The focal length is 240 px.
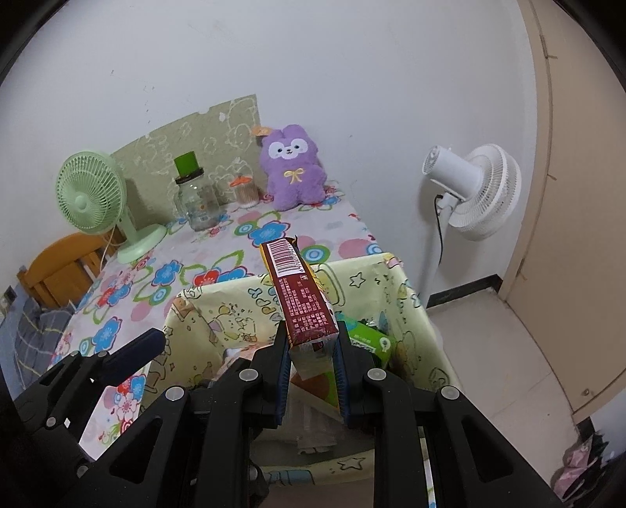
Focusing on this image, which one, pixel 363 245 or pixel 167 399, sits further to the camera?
pixel 363 245

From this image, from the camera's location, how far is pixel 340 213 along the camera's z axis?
46.7cm

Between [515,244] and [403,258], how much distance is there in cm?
68.1

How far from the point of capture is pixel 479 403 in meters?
0.681

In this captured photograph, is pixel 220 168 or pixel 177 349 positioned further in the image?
pixel 220 168

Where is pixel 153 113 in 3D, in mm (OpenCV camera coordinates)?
(-421, -415, 442)

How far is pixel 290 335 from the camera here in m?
0.099

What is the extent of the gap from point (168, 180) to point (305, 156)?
0.400 m

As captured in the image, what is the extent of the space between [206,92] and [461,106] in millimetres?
744

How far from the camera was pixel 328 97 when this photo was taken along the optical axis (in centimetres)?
50.5

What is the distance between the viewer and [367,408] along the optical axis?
0.067 meters

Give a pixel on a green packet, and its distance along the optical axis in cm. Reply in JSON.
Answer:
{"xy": [367, 340], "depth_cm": 16.6}

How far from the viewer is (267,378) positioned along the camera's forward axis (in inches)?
3.07

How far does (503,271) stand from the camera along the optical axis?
1000 millimetres

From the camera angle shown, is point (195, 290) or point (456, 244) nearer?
point (195, 290)

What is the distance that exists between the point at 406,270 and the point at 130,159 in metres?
1.029

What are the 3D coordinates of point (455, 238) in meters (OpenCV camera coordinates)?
(0.586, -0.119, 0.849)

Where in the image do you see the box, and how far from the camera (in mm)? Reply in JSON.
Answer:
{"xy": [395, 296], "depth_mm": 171}

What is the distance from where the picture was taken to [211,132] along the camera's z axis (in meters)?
0.517
